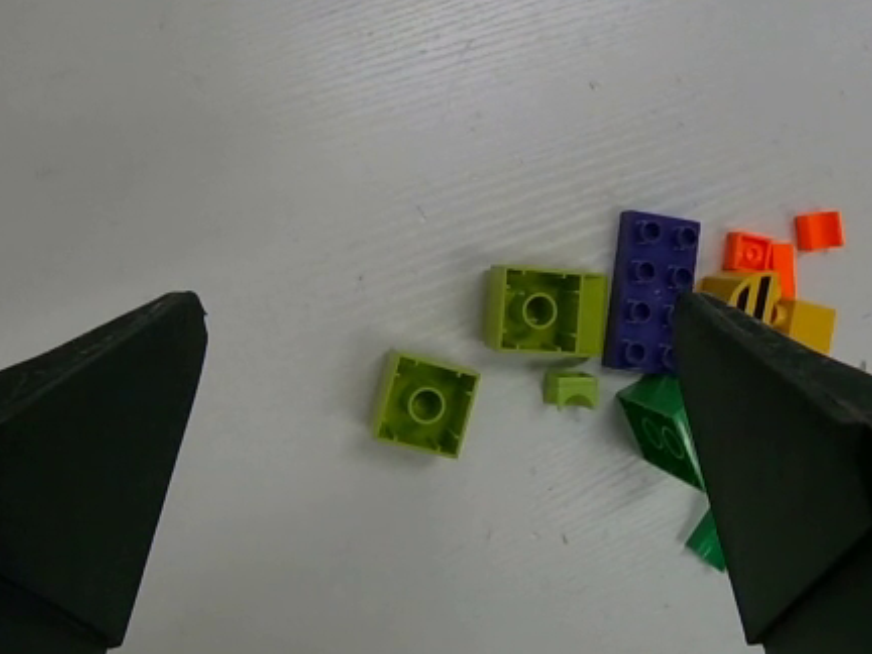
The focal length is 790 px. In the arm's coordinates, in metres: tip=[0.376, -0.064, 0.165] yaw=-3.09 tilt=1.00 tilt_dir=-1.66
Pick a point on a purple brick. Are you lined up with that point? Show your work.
Purple brick: at (650, 289)
Spot straight below the gripper: (360, 303)
Gap right in the image ≈ 0.114 m
Gap up in the image ≈ 0.005 m
Image right, in the arm's axes = (cos(yaw), sin(yaw)) = (cos(-3.09), sin(-3.09)) = (-0.999, -0.052)
Image up, in the arm's axes = (-sin(yaw), cos(yaw)) = (0.052, -0.999)
Move = gap right * image right + gap up * image up = 0.114 * (-0.999, -0.052) + 0.005 * (0.052, -0.999) = (-0.114, -0.011) m
Target = tip + move = (0.376, -0.064) + (-0.114, -0.011) = (0.262, -0.075) m
Length of the move = sqrt((-0.114)^2 + (-0.011)^2) = 0.115 m
Lined up (within 0.02 m)? 0.115 >= 0.02, so no
